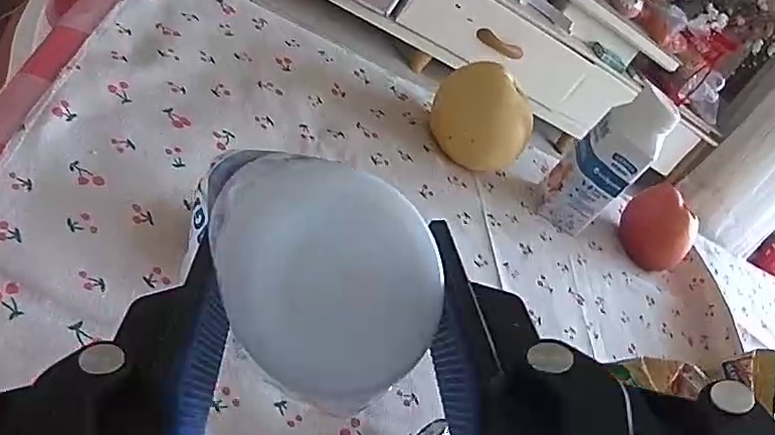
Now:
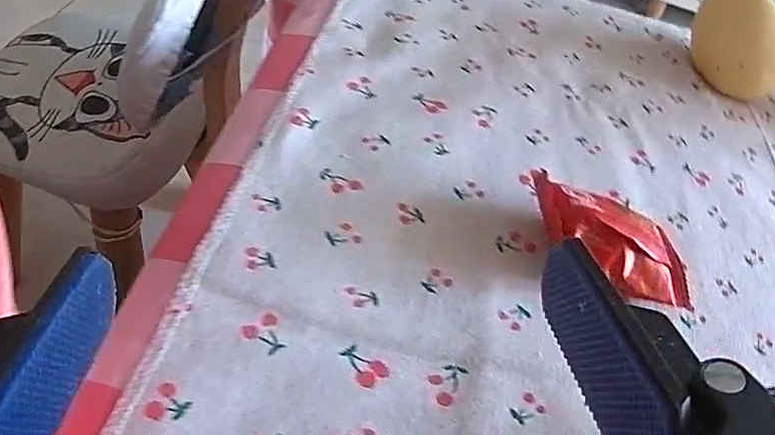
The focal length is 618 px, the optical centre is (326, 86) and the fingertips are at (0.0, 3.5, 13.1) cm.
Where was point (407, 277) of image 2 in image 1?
[132, 270]
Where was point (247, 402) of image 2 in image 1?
out of view
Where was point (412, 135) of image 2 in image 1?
[156, 144]
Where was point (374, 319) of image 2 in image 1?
[100, 302]
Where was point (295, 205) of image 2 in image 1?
[44, 189]
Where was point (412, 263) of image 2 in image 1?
[138, 259]
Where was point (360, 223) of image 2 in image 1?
[98, 216]
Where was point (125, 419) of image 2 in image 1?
out of view
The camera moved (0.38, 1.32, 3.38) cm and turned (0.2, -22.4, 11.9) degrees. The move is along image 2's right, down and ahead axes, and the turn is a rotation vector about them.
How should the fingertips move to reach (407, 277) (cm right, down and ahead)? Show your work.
In image 1: (132, 270)
Lens distortion: too large to triangulate
Depth by eye: about 22.5 cm
Right of the camera: about 3.1 cm
Down from the camera: about 7.3 cm
From the fingertips = (right, down, depth) - fingertips = (3.1, 7.3, 22.5) - (0.0, 3.5, 13.1) = (3.1, 3.8, 9.4) cm
Between the fingers? no
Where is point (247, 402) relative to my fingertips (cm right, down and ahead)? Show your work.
In image 1: out of view, so can't triangulate
Depth by eye: about 17.7 cm
Right of the camera: about -2.5 cm
Down from the camera: about 10.0 cm
From the fingertips = (right, down, depth) - fingertips = (-2.5, 10.0, 17.7) - (0.0, 3.5, 13.1) = (-2.5, 6.5, 4.6) cm
Between the fingers? no
